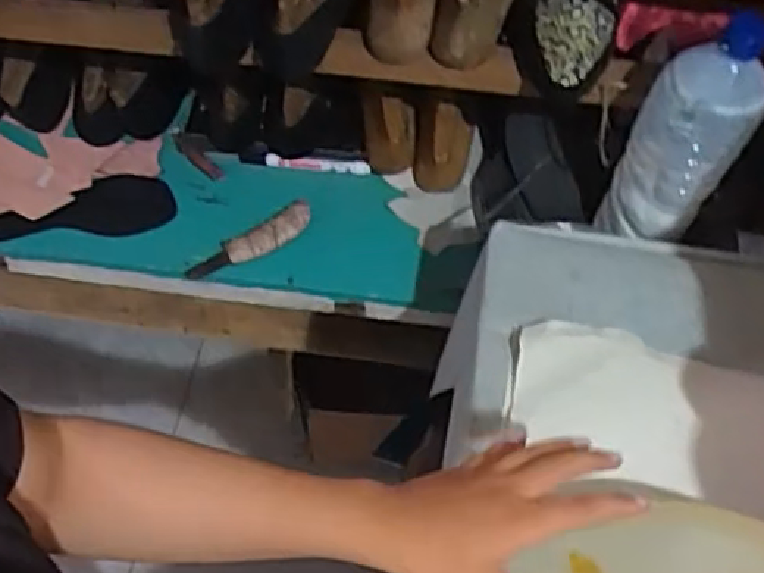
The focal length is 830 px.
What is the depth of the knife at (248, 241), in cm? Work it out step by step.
Opposite edges: (188, 279), (310, 208)
Physical size across the view ≈ 15.3 cm
Apparent size = √((310 - 188)² + (279 - 208)²) = 141 px
Depth = focal length × physical size / apparent size = 830 × 15.3 / 141 = 90.1 cm
